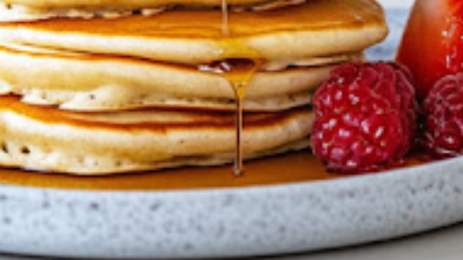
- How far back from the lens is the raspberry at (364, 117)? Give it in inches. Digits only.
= 22.1
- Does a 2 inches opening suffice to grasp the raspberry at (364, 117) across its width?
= Yes.
